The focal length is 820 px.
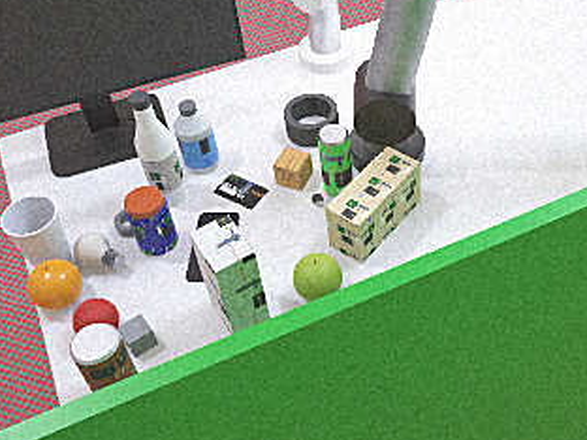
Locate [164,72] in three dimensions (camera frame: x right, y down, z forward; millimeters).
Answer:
(-234, -273, 1536)

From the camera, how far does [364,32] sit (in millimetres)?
1738

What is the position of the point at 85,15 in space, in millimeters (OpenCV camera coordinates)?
(-344, -343, 1409)

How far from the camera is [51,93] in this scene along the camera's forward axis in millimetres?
1499

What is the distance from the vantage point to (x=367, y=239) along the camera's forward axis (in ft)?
4.29

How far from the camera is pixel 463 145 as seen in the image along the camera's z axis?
1484 millimetres

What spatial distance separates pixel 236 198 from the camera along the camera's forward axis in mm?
1462

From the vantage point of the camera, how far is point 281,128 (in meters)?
1.57

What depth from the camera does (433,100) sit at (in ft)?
5.16

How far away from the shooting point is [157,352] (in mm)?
1275

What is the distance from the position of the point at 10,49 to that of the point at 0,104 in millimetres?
114

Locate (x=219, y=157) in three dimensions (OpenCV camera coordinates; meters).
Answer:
(-0.132, -0.116, 1.516)

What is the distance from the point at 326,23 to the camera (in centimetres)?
158.9

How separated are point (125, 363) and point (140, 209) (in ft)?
0.84
